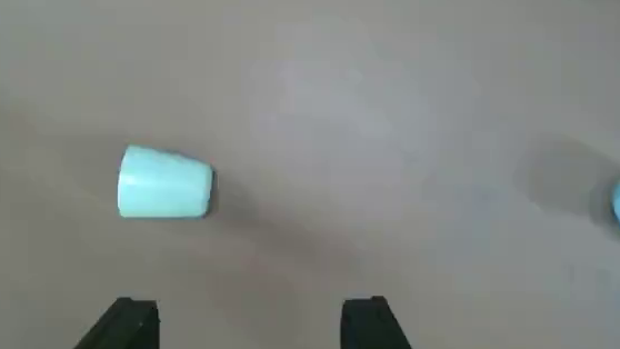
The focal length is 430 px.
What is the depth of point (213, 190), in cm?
48.2
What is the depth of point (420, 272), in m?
0.469
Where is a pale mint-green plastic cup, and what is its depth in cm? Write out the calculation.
Position in the image: (161, 183)
Opposite edges: (118, 181), (211, 181)
Apparent span = 211 - 118 = 93 px
Actual span ≈ 9.0 cm
Distance from the camera = focal length · actual span / apparent span = 430 · 9.0 / 93 = 41.6 cm
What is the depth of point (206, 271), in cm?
48.7
